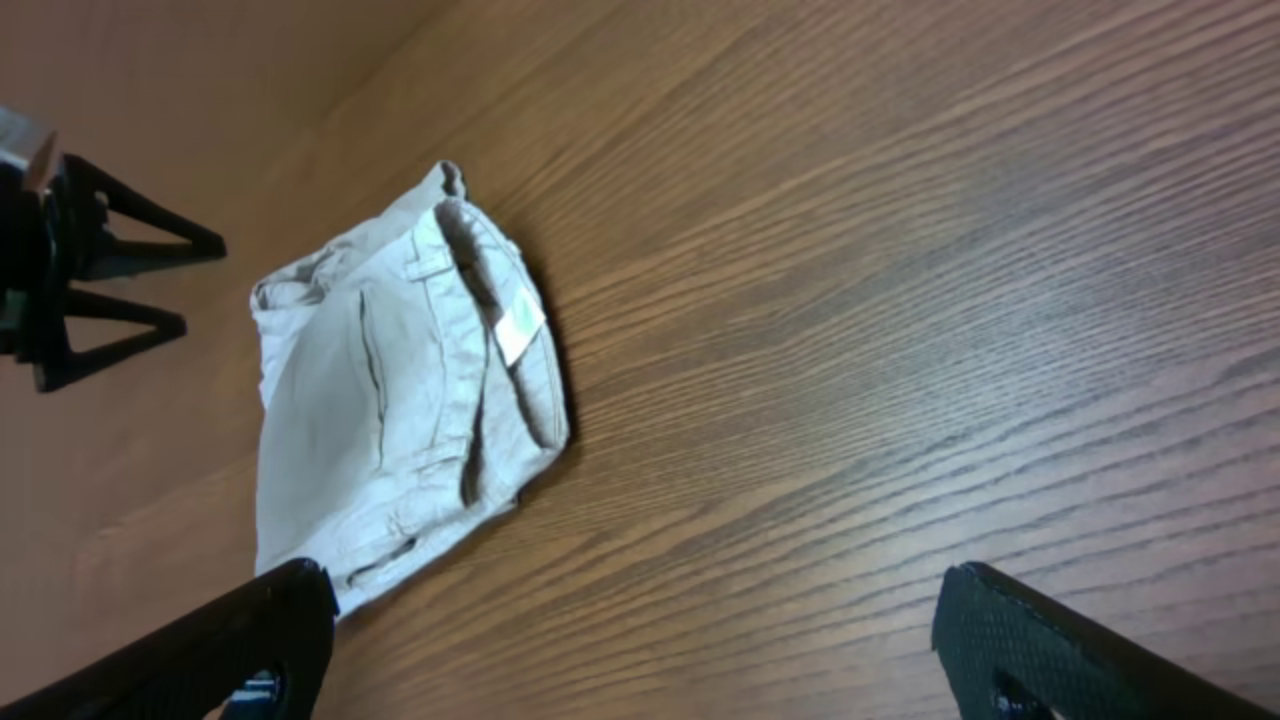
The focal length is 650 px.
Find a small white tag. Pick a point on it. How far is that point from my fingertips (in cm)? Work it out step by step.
Where the fingertips would meet: pixel (632, 595), depth ~ 9.5 cm
Small white tag: pixel (523, 321), depth ~ 44.5 cm
Ahead = object depth - fingertip depth = 44.5 - 9.5 = 35.0 cm
Right of the fingertips ~ -7.6 cm
Down from the fingertips ~ -6.0 cm
Straight-line distance = sqrt(ahead**2 + right**2 + down**2) = sqrt(35.0**2 + (-7.6)**2 + (-6.0)**2) = 36.3 cm
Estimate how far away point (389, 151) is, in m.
0.632
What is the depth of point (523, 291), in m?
0.452
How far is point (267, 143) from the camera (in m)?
0.754
